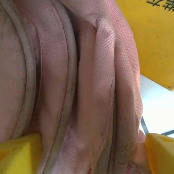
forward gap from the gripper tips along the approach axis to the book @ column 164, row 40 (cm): 3.4
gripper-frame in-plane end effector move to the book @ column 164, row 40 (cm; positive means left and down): -4.9, -5.8
